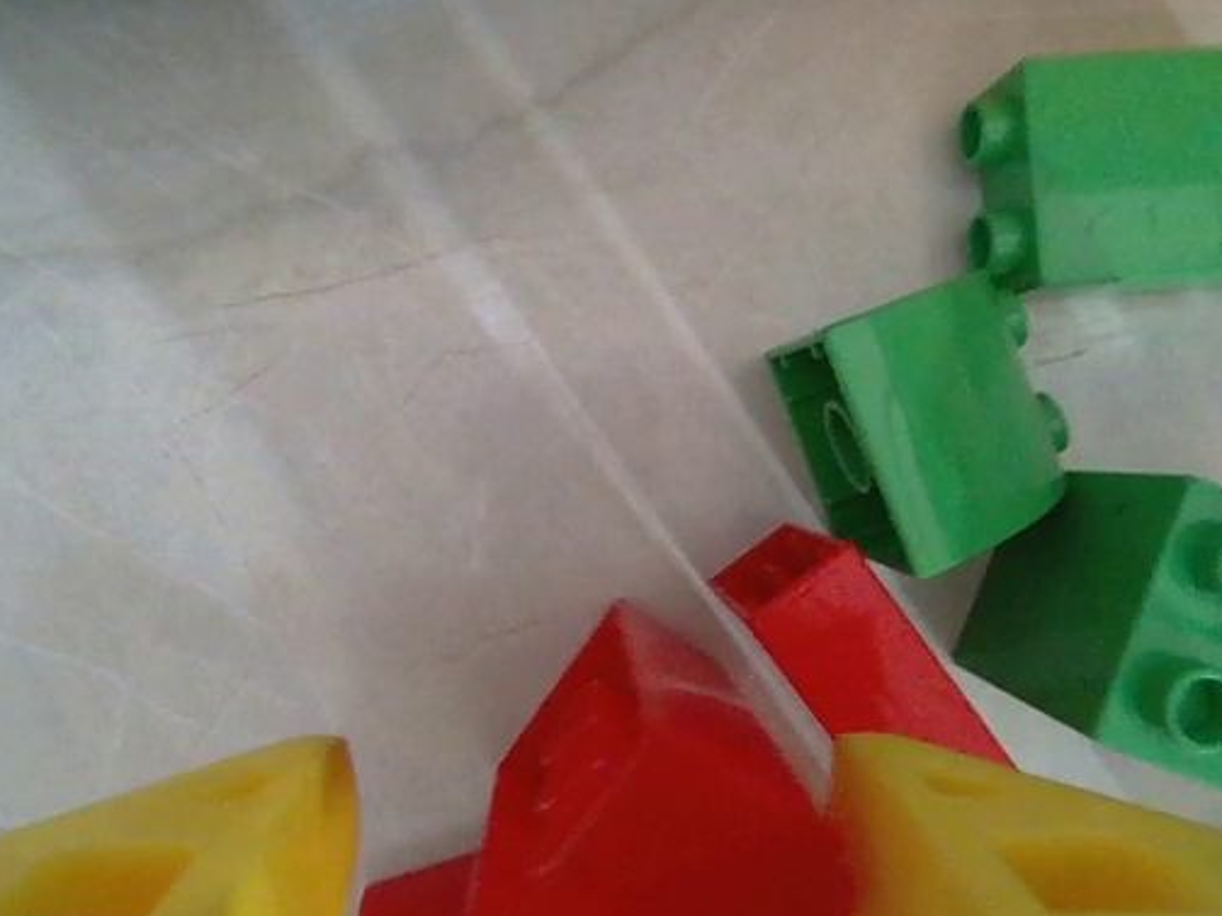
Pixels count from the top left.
Question: How much is the width of the green brick at pixel (x=929, y=440)?
a. 3 cm
b. 1 cm
Answer: a

Question: how far between the red lego at pixel (x=805, y=591) and the green brick at pixel (x=929, y=440)
Roughly is fine.
Answer: 2 cm

Question: Depth to the red lego at pixel (x=805, y=591), please.
a. 7 cm
b. 12 cm
c. 21 cm
Answer: b

